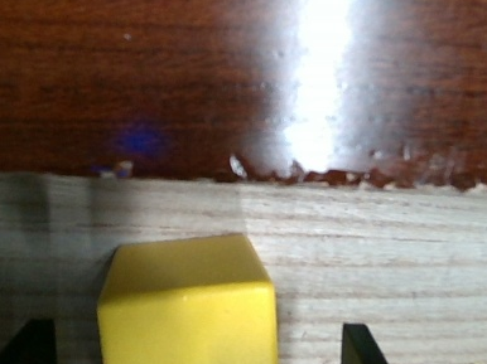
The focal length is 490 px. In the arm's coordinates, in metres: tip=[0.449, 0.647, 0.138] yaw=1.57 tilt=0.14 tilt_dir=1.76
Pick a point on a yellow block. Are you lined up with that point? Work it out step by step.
Yellow block: at (191, 343)
Spot straight below the gripper: (203, 335)
Error right in the picture ≈ -0.006 m
Error up in the picture ≈ 0.011 m
Picture right, in the arm's axes = (cos(yaw), sin(yaw)) = (cos(1.57), sin(1.57)) = (0.001, 1.000)
Picture up, in the arm's axes = (-sin(yaw), cos(yaw)) = (-1.000, 0.001)
Move = error right · picture right + error up · picture up = -0.006 · (0.001, 1.000) + 0.011 · (-1.000, 0.001) = (-0.011, -0.006) m
Target = tip + move = (0.449, 0.647) + (-0.011, -0.006) = (0.438, 0.641) m
Distance to move = √((-0.011)² + (-0.006)²) = 0.013 m
Lined up (within 0.02 m)? 0.013 < 0.02, so yes
